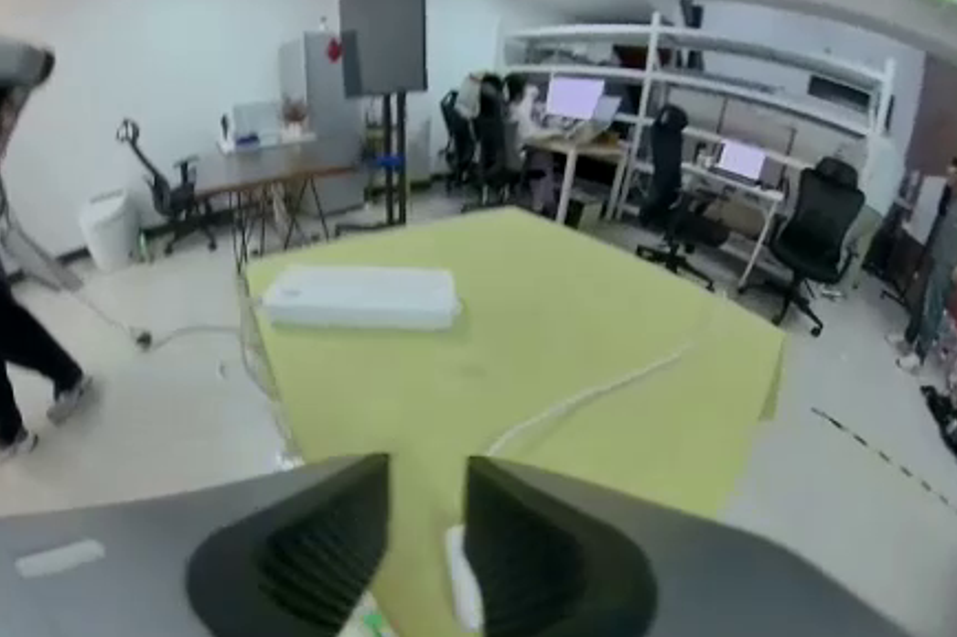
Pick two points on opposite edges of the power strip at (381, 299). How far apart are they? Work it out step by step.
True size: about 21.9 cm
Opposite edges: (263, 299), (457, 299)
Size in the image = 457 - 263 = 194 px
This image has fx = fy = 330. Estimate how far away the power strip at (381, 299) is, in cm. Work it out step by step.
Distance from the camera = focal length * true size / size in the image = 330 * 21.9 / 194 = 37.3 cm
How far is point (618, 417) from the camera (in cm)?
25.8
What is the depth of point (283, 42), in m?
2.34
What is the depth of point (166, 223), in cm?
246.7
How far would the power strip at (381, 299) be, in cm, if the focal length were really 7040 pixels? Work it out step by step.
Distance from the camera = focal length * true size / size in the image = 7040 * 21.9 / 194 = 794.7 cm
